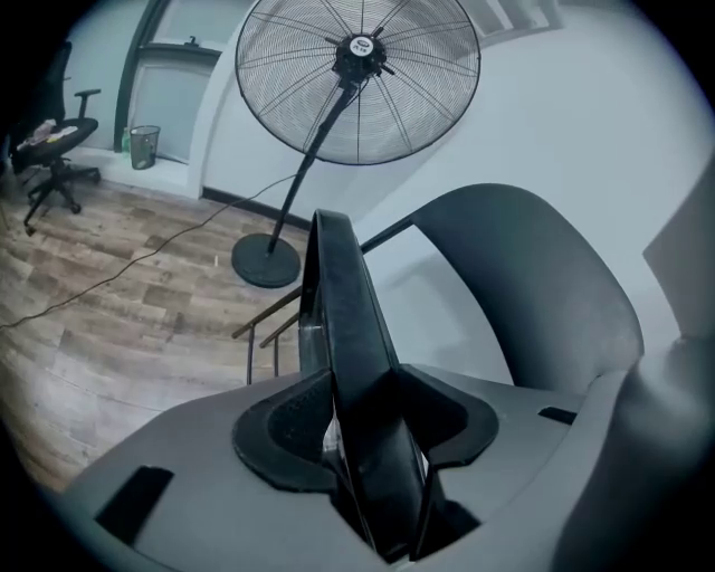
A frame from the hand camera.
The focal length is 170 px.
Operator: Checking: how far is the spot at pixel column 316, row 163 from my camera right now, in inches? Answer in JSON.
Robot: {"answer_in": 36.1}
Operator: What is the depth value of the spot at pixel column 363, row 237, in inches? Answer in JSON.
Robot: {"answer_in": 30.8}
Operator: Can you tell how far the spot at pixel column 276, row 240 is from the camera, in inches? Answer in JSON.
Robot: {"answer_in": 33.2}
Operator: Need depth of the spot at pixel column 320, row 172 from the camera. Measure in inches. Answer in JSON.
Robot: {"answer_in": 38.3}
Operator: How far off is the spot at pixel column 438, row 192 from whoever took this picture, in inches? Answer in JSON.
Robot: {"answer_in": 19.2}
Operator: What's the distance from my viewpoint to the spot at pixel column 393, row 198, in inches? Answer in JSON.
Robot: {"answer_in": 26.1}
